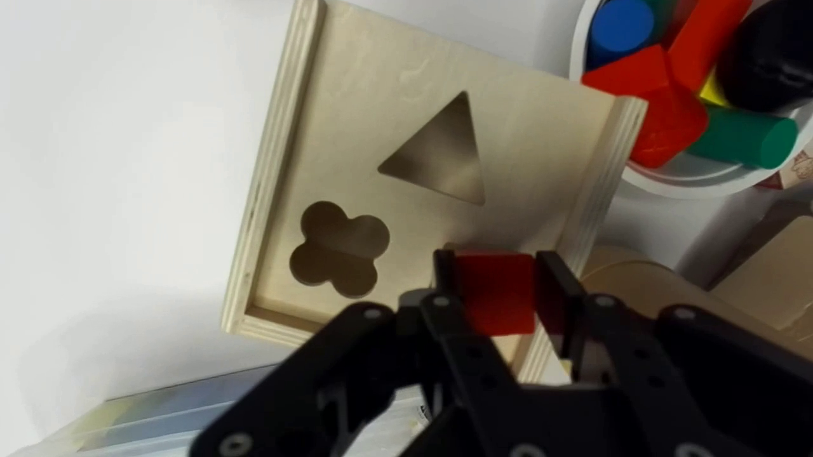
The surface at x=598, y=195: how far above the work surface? 13.9 cm
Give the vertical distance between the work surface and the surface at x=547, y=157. 13.2 cm
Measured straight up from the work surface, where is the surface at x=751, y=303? 5.4 cm
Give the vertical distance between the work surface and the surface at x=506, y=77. 13.2 cm
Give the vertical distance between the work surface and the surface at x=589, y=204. 13.8 cm
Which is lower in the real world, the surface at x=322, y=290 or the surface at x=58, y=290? the surface at x=58, y=290
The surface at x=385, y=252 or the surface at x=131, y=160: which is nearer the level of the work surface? the surface at x=131, y=160
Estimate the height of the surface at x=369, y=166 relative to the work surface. 13.4 cm
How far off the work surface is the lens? 33.0 cm
